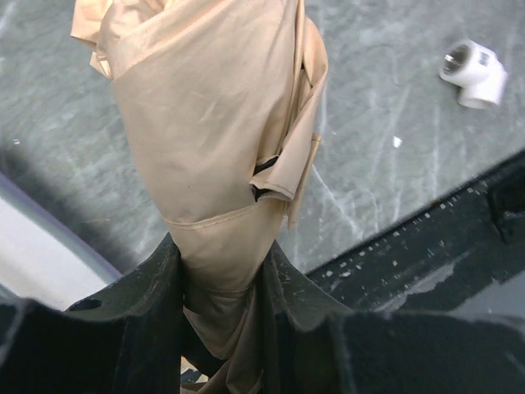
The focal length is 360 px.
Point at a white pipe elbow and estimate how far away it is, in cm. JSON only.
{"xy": [472, 70], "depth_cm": 31.4}
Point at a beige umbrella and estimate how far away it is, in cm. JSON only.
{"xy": [212, 63], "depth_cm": 7.8}
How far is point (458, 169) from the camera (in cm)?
36.5
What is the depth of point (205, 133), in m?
0.084
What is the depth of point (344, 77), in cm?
31.7
